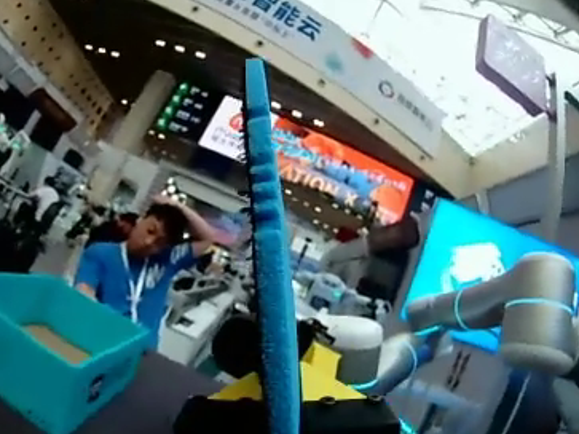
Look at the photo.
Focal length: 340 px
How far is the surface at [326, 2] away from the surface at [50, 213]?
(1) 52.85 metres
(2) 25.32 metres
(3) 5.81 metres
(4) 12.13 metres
3
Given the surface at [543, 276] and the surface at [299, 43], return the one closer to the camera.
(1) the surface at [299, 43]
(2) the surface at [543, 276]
2
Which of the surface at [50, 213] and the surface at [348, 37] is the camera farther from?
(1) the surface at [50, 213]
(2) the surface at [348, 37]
2
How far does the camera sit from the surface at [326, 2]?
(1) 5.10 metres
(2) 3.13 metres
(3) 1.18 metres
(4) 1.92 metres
1
